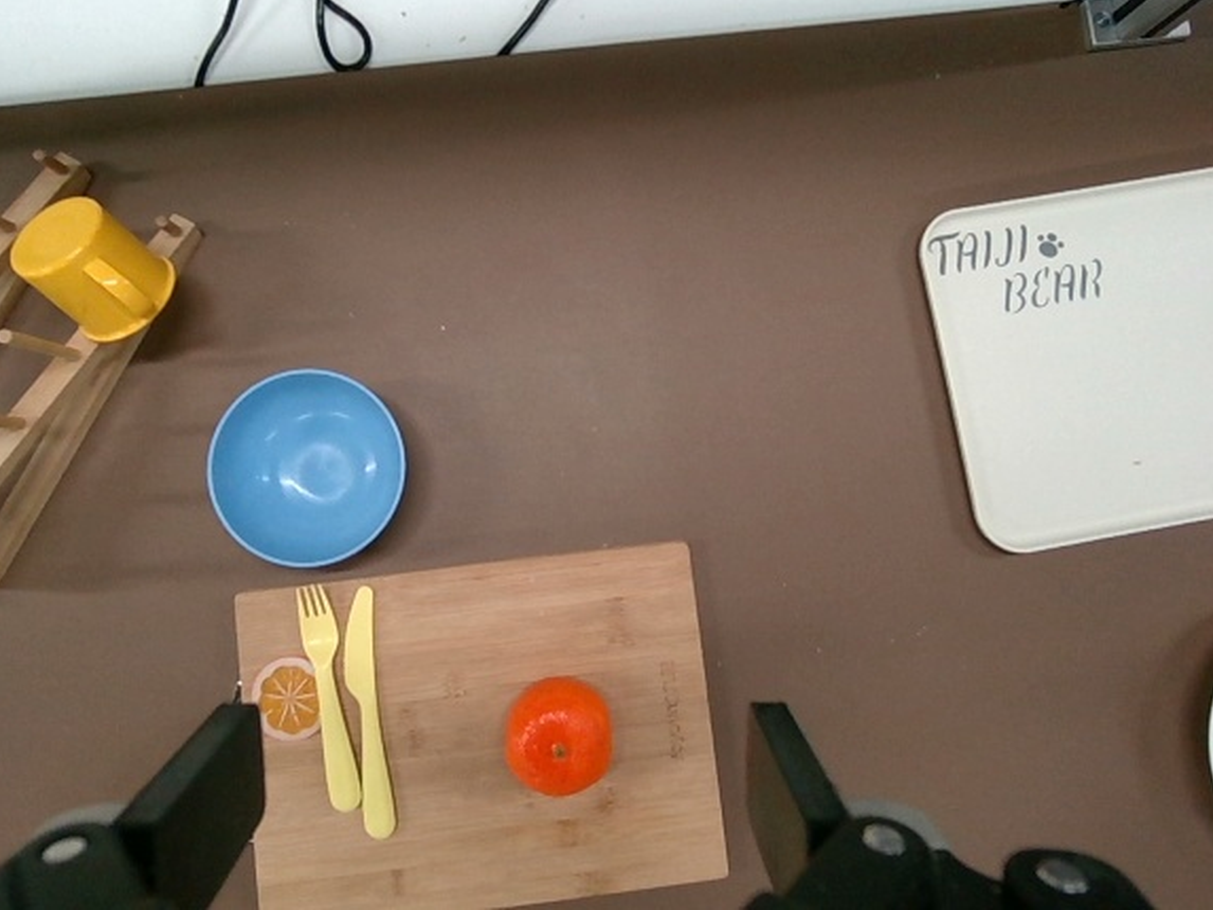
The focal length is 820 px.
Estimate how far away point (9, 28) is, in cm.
62.3
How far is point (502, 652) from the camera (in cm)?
58.5
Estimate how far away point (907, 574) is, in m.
0.61
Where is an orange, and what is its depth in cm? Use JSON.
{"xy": [559, 729], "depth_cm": 52.8}
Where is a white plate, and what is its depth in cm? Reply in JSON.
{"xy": [1082, 301], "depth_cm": 63.4}
